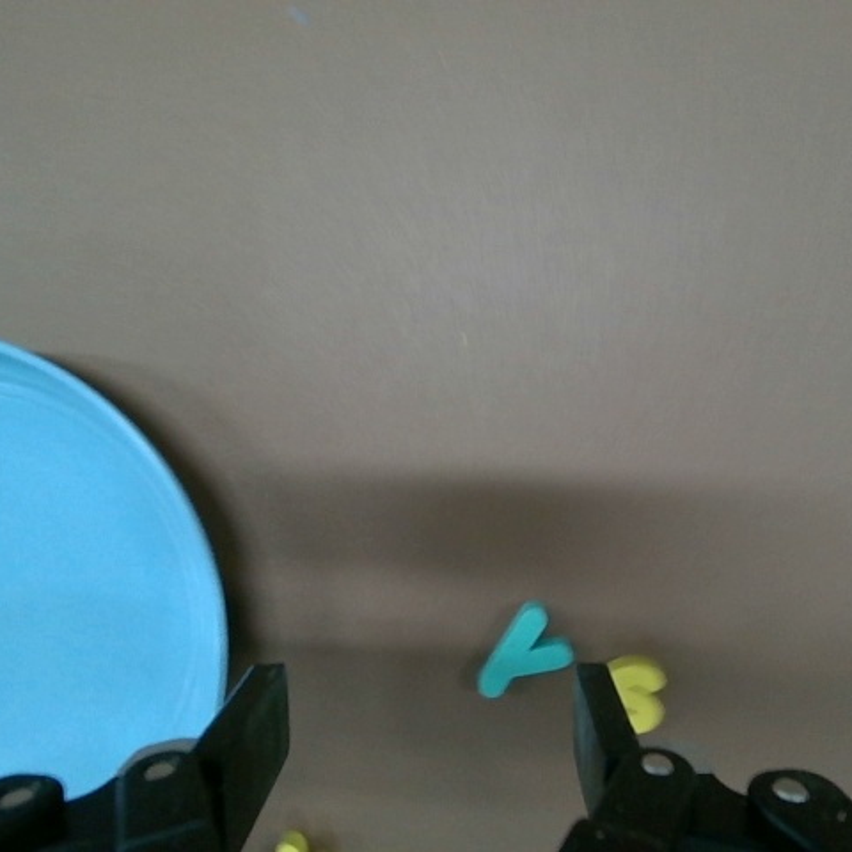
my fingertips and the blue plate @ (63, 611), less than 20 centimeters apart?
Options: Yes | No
Yes
